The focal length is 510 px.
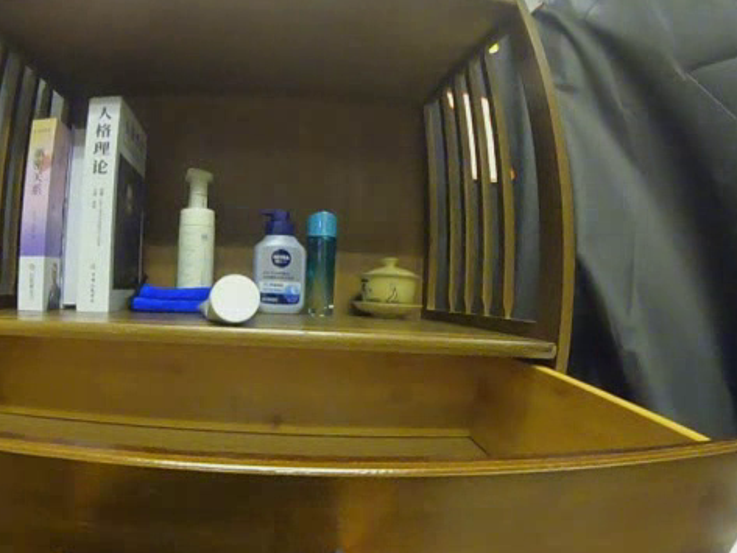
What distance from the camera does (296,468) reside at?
12.9 cm

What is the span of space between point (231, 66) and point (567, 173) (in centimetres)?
44.3

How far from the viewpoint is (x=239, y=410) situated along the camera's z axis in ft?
1.443

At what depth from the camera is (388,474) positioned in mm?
134

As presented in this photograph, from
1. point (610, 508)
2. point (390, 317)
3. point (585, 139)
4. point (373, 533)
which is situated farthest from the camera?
point (585, 139)

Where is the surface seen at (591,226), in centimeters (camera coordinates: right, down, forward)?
(56.5, -16.2, 119.0)

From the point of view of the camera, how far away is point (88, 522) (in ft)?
0.368

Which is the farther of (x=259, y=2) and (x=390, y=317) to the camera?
(x=390, y=317)

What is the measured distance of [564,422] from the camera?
335 mm

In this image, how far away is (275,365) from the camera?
0.446 metres

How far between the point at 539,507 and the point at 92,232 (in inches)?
18.49

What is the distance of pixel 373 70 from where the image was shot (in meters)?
0.644

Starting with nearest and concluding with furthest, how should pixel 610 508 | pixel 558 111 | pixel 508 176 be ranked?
pixel 610 508, pixel 558 111, pixel 508 176

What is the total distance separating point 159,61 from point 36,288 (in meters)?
0.374

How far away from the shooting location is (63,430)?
1.207ft

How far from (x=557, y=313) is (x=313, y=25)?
0.425 m

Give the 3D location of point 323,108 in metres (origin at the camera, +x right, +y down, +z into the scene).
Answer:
(-0.051, -0.291, 0.734)

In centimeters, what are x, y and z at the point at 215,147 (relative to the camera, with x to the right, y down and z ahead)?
(-20.4, -21.9, 69.2)

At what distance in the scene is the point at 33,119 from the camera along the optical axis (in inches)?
19.43

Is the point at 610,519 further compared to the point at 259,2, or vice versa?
the point at 259,2

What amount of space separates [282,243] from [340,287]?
0.153m

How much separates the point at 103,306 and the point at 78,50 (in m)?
0.374

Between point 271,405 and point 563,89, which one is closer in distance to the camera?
point 271,405
